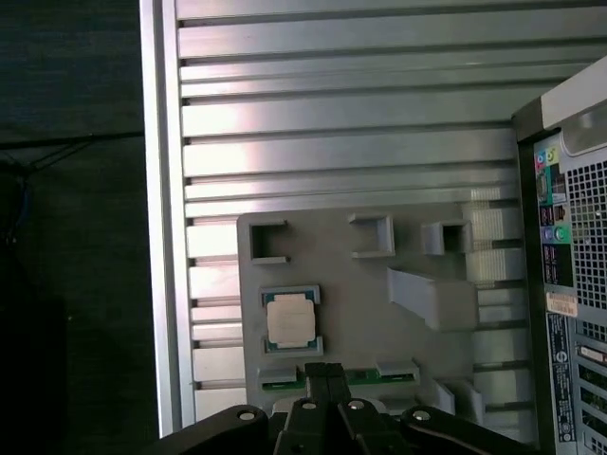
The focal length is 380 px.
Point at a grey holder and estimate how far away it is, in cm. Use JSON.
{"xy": [446, 303], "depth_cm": 22.1}
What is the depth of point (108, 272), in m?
1.205
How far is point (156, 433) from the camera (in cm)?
119.2
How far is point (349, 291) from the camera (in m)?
0.360
